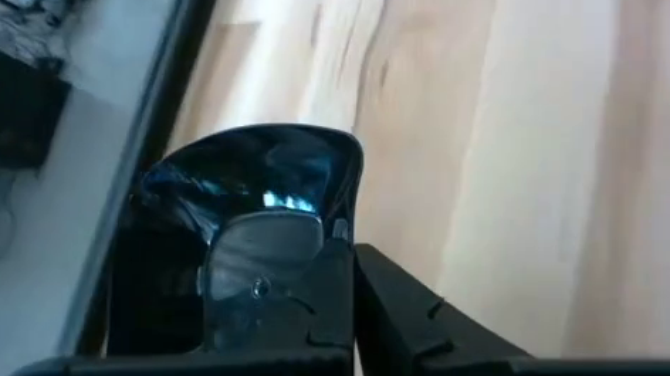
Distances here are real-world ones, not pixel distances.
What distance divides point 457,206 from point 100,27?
103.70 inches

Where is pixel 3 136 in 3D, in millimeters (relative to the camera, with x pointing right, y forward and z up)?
(-1540, 2046, 237)

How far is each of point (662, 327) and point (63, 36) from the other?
120.15 inches

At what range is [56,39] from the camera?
2.57 m

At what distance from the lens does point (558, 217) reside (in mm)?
155

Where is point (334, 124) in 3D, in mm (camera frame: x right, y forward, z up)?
(-1, 216, 30)

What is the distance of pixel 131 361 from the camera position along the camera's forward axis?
1.41 inches

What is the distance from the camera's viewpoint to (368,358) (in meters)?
0.09

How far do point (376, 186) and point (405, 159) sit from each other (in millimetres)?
16

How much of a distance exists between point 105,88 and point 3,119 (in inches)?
19.03

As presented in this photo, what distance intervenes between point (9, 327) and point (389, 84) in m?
2.41

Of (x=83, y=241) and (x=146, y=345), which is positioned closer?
(x=146, y=345)

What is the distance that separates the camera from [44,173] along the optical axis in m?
2.19

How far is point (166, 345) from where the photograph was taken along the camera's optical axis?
12.9 centimetres

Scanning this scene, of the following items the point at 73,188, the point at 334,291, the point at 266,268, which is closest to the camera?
the point at 334,291

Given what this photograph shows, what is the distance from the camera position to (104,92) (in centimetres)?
210.9

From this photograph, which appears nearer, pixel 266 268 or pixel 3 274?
pixel 266 268

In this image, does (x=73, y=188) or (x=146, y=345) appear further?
(x=73, y=188)

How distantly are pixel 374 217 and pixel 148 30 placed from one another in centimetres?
218.9

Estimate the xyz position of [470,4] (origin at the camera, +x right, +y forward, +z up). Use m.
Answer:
(0.057, 0.195, 0.077)

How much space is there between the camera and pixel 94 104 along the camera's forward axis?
2128mm

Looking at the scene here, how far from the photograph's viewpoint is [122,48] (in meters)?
2.12

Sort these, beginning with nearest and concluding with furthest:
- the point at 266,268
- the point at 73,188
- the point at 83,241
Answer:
the point at 266,268, the point at 83,241, the point at 73,188
